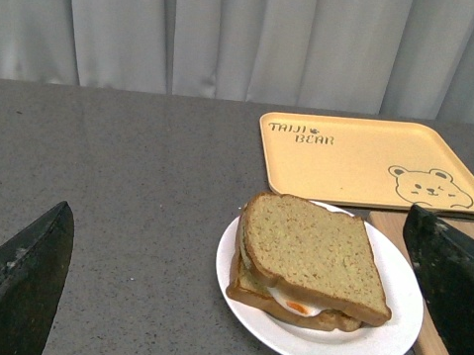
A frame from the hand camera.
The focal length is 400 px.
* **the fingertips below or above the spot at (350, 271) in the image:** above
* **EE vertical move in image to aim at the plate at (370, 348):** down
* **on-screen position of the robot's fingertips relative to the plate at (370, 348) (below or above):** above
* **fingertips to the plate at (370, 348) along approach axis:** 12.6 centimeters
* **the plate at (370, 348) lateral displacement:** right by 13.8 centimeters
